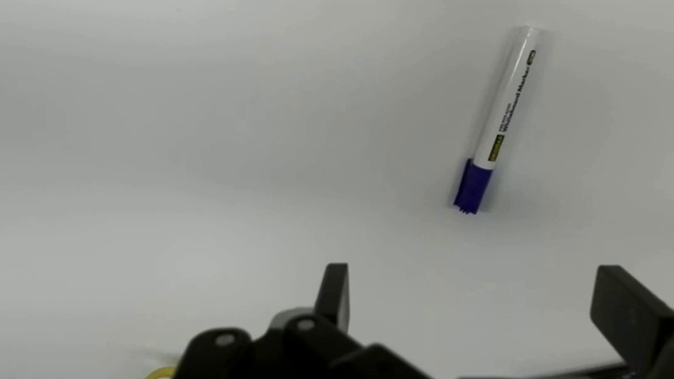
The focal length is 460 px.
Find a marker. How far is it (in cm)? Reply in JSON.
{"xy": [500, 125], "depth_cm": 31.0}
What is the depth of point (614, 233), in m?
0.34
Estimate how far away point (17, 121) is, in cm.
38.2
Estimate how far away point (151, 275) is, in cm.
43.3
